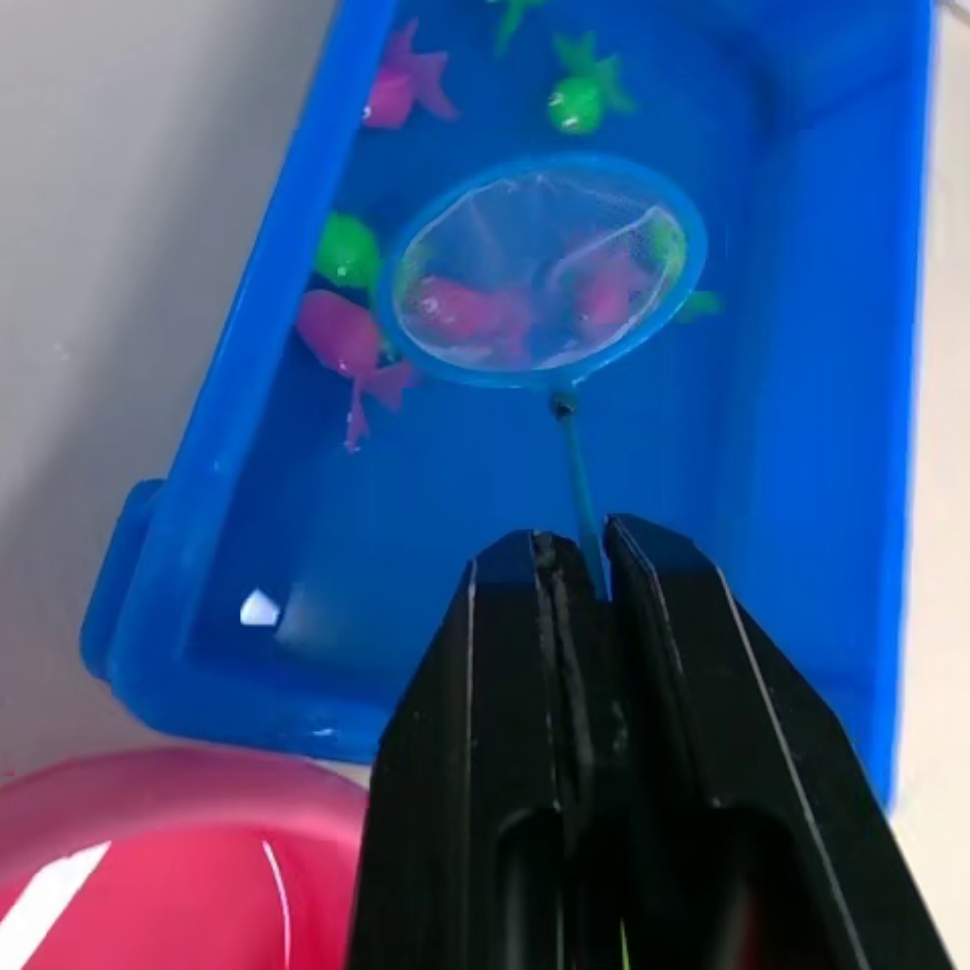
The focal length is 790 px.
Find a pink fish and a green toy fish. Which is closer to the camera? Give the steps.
Pink fish: pixel (336, 328), depth: about 19.5 cm
Green toy fish: pixel (587, 91), depth: about 24.6 cm
Comparison: 19.5 < 24.6
Answer: pink fish
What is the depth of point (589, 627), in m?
0.071
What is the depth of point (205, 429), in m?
0.131
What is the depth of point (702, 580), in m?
0.073
